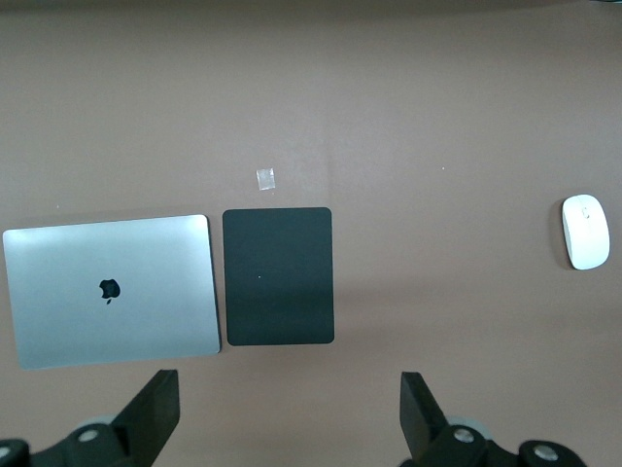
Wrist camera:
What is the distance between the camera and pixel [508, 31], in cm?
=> Around 54.9 centimeters.
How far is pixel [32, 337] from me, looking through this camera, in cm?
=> 56.2 centimeters, roughly.
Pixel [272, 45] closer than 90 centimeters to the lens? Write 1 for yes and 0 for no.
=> 1
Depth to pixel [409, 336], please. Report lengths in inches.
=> The depth is 22.7 inches.
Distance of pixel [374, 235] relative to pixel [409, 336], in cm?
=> Roughly 16.4 centimeters.
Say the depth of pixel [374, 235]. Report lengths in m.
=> Roughly 0.567 meters.
